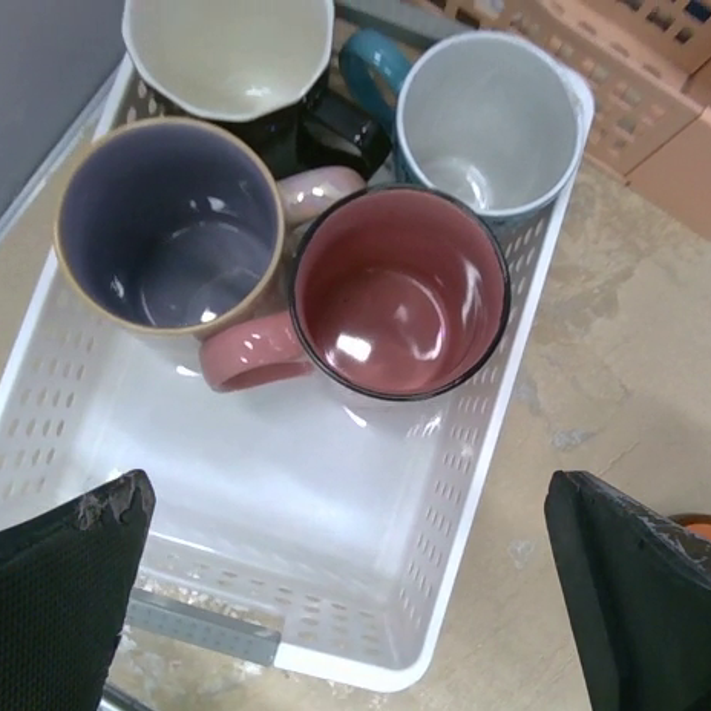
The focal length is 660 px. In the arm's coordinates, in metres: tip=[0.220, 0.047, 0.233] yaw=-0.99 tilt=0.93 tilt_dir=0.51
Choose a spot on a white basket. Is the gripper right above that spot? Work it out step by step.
White basket: at (317, 494)
Where the gripper would land: (339, 458)
Offset right in the image ≈ -0.012 m
Offset up in the image ≈ -0.020 m
Image right, in the arm's axes = (cos(yaw), sin(yaw)) = (cos(-0.99), sin(-0.99)) = (0.549, -0.836)
Image up, in the arm's axes = (-sin(yaw), cos(yaw)) = (0.836, 0.549)
Move = offset right · image right + offset up · image up = -0.012 · (0.549, -0.836) + (-0.020) · (0.836, 0.549) = (-0.023, -0.001) m
New position = tip + move = (0.220, 0.047) + (-0.023, -0.001) = (0.197, 0.046) m
Distance to move = √((-0.023)² + (-0.001)²) = 0.023 m
Lined up (within 0.02 m)? 0.023 ≥ 0.02, so no
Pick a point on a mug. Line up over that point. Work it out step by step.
Mug: at (394, 321)
Where the gripper would land: (339, 458)
Offset right in the image ≈ 0.029 m
Offset up in the image ≈ 0.077 m
Image right, in the arm's axes = (cos(yaw), sin(yaw)) = (cos(-0.99), sin(-0.99)) = (0.549, -0.836)
Image up, in the arm's axes = (-sin(yaw), cos(yaw)) = (0.836, 0.549)
Move = offset right · image right + offset up · image up = 0.029 · (0.549, -0.836) + 0.077 · (0.836, 0.549) = (0.080, 0.018) m
New position = tip + move = (0.220, 0.047) + (0.080, 0.018) = (0.300, 0.065) m
Distance to move = √(0.080² + 0.018²) = 0.082 m
Lined up already (within 0.02 m)? 0.082 ≥ 0.02, so no
